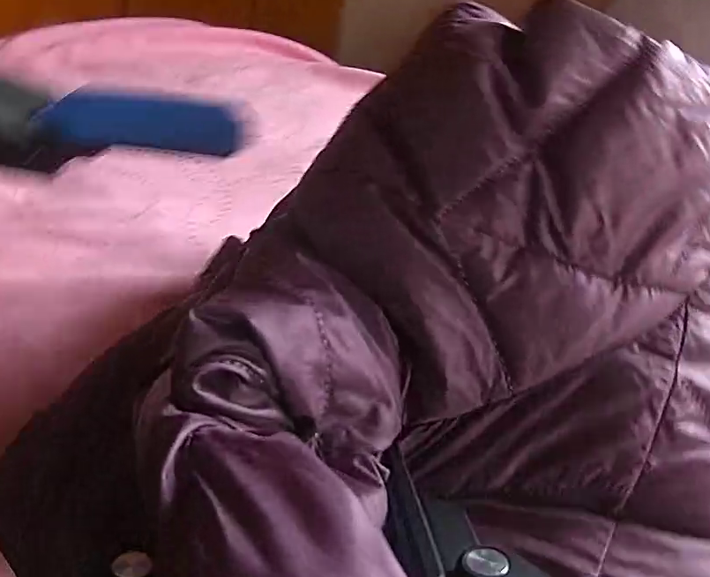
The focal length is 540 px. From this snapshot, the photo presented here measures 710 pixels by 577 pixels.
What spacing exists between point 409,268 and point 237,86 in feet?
1.820

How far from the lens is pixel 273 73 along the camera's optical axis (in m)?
0.638

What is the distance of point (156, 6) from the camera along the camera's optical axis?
1.001 meters

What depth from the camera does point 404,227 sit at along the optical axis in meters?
0.110

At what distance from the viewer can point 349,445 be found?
0.330 ft

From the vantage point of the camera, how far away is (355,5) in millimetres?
1400

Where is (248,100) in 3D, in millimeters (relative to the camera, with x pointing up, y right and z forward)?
(206, -112, 556)

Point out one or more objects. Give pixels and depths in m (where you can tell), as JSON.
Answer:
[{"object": "dark purple quilted puffer jacket", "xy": [566, 269], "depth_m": 0.109}, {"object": "pink bed cover", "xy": [55, 251]}]

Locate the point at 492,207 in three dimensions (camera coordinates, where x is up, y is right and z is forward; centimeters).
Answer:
(1.7, 2.8, 10.7)

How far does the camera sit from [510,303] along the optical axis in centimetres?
10.9

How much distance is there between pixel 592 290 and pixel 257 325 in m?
0.072

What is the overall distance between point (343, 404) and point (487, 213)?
0.048 m

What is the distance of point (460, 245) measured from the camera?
108 millimetres

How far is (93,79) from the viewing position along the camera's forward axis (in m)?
0.571
